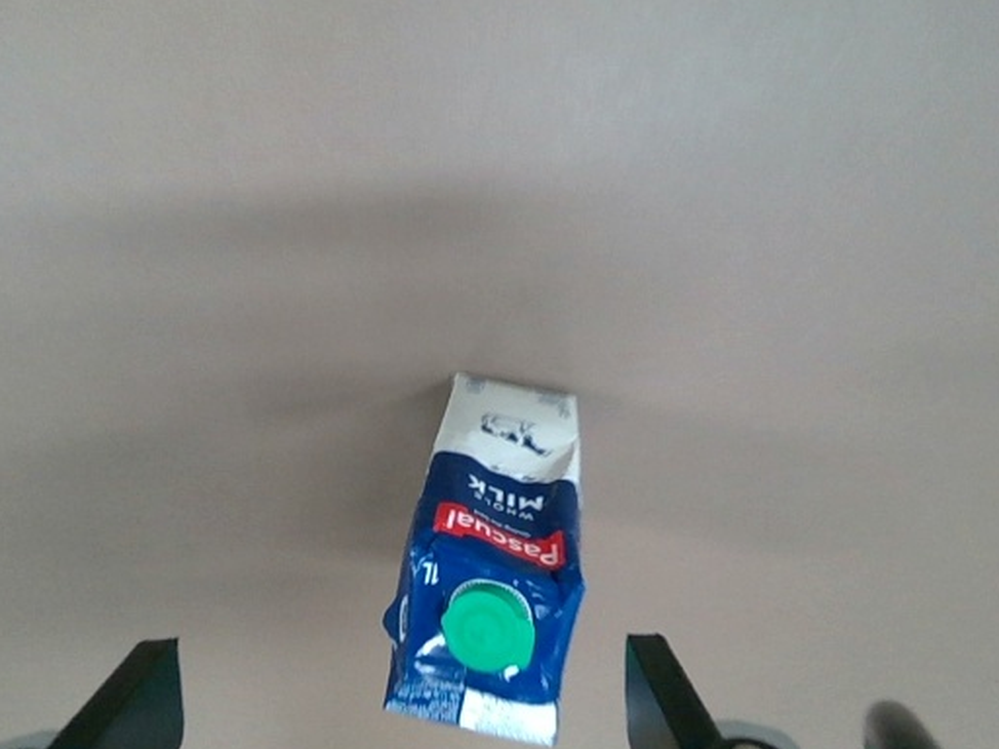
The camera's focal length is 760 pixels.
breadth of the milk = 2.9 in
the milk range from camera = 11.7 in
